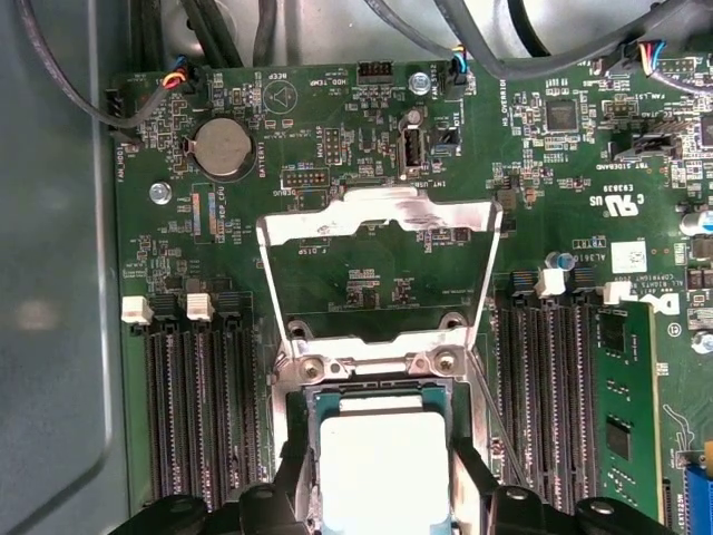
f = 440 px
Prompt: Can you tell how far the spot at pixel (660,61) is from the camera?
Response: About 16.3cm from the camera.

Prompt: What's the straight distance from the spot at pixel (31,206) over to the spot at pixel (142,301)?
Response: It's about 4.0cm.

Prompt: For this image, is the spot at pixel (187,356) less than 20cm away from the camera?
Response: Yes

